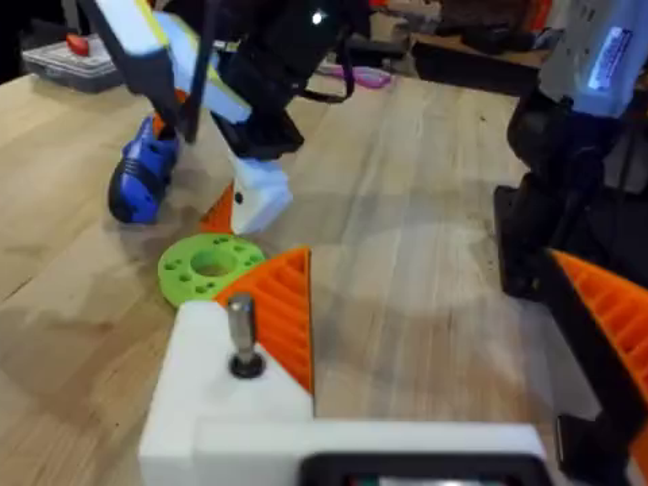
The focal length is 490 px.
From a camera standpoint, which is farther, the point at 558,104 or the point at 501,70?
the point at 501,70

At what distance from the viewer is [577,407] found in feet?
1.154

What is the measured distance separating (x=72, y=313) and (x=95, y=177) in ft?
0.686

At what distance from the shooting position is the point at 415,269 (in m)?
0.459

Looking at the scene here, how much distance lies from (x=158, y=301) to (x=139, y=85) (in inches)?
7.02

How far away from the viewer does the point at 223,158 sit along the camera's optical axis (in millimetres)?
589

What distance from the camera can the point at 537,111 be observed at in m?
0.413

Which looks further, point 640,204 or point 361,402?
point 640,204

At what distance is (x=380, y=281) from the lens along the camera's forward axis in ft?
1.437

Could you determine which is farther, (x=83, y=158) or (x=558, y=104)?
(x=83, y=158)

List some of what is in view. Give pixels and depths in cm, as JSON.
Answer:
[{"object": "disc", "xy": [207, 263], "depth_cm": 42.0}]

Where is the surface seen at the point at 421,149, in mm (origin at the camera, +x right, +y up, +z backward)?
(134, 129, -680)

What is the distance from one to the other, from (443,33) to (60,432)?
1.766m

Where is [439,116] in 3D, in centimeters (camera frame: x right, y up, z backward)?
(18.3, 20.0, -78.8)

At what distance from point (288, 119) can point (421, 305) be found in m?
0.192

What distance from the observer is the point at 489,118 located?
0.808m

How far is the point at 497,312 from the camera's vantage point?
1.390 ft

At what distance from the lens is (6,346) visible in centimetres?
33.1
